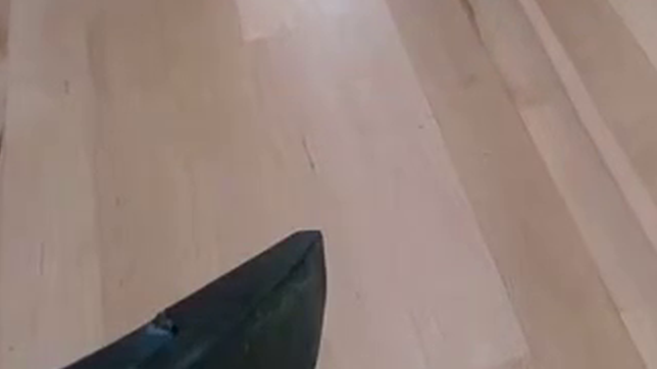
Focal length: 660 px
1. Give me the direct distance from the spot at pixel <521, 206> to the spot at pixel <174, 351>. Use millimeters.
About 289 mm.
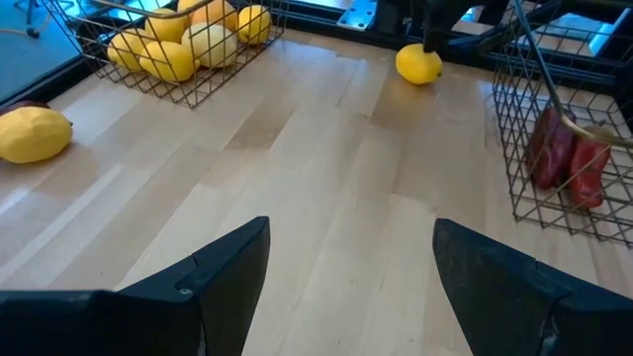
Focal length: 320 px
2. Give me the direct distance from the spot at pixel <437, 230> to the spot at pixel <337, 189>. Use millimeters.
About 222 mm.
